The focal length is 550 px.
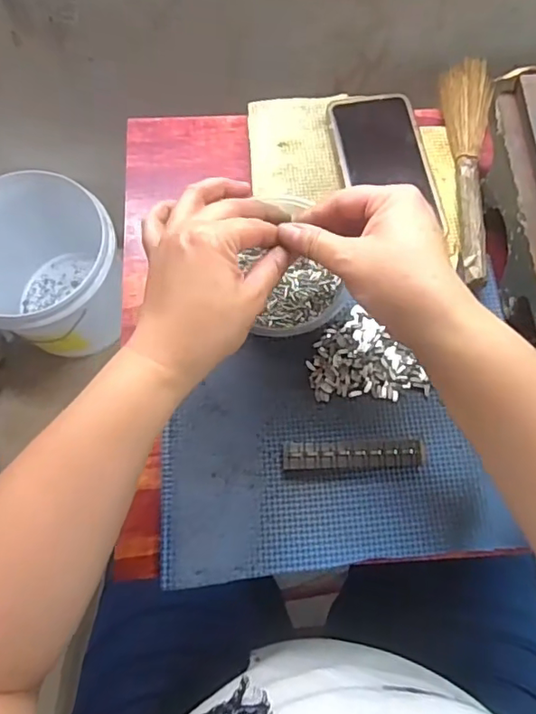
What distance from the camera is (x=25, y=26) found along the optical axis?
0.663 m

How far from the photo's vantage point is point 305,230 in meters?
0.342

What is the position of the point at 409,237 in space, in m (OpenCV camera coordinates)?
(0.078, -0.066, 0.300)

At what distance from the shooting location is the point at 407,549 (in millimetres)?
394

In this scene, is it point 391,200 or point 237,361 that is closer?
point 391,200

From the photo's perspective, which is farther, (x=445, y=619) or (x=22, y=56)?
(x=22, y=56)

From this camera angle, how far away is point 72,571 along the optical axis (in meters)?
0.312

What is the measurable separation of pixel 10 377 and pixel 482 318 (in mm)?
1102

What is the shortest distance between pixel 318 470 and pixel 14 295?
91.7 cm

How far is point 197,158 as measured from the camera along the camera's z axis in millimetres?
507

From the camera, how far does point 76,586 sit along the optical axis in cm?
31.7

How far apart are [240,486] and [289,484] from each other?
0.116 feet

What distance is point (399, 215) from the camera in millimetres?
307

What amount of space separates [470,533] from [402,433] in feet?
0.274

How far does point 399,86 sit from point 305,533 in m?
0.539

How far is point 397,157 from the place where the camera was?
18.93 inches

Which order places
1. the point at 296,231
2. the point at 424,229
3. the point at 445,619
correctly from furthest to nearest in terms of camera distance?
the point at 445,619 > the point at 296,231 > the point at 424,229

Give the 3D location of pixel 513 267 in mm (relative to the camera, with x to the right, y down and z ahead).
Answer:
(191, -70, 424)

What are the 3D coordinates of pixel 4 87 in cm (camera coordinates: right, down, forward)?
(-36.8, -37.7, 77.2)

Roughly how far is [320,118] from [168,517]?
14.67 inches

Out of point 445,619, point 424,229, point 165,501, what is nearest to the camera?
point 424,229

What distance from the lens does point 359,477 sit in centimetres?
40.4

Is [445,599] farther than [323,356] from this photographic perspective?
Yes
